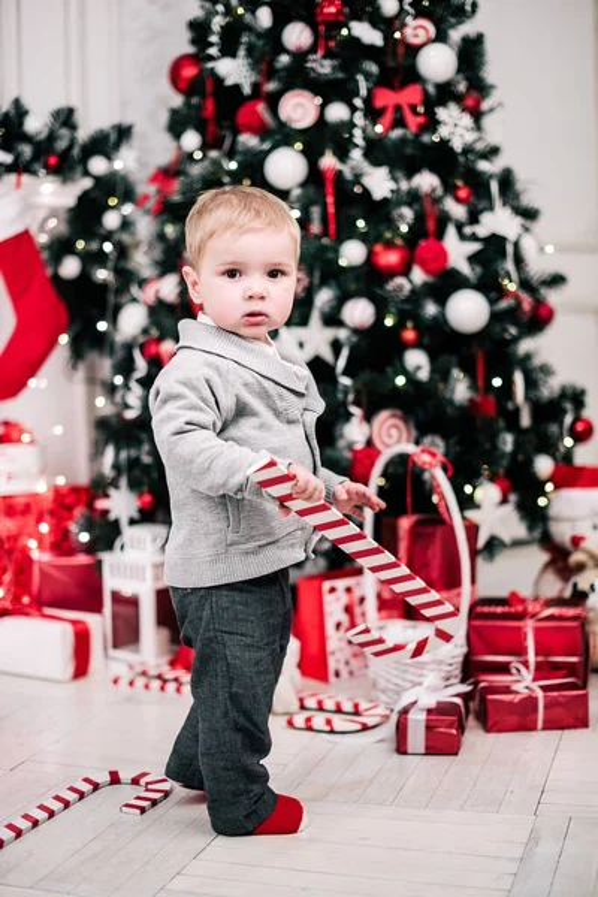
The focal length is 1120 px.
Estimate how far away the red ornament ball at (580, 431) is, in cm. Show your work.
Edges: (581, 415), (581, 444)
True span ≈ 8.5 cm
Span in pixels = 444 − 415 = 29 px
Depth = focal length × true span ÷ span in pixels = 1120 × 8.5 ÷ 29 = 328.3 cm
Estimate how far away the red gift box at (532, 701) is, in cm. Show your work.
Edges: (476, 698), (588, 694)
True span ≈ 24.4 cm
Span in pixels = √((588 − 476)² + (698 − 694)²) = 112 px
Depth = focal length × true span ÷ span in pixels = 1120 × 24.4 ÷ 112 = 244.0 cm
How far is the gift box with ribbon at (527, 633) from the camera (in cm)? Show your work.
Edges: (467, 639), (588, 639)
True span ≈ 28.2 cm
Span in pixels = 588 − 467 = 121 px
Depth = focal length × true span ÷ span in pixels = 1120 × 28.2 ÷ 121 = 261.0 cm
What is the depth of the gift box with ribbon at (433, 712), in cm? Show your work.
Edges: (394, 717), (467, 717)
True span ≈ 14.9 cm
Span in pixels = 467 − 394 = 73 px
Depth = focal length × true span ÷ span in pixels = 1120 × 14.9 ÷ 73 = 228.6 cm
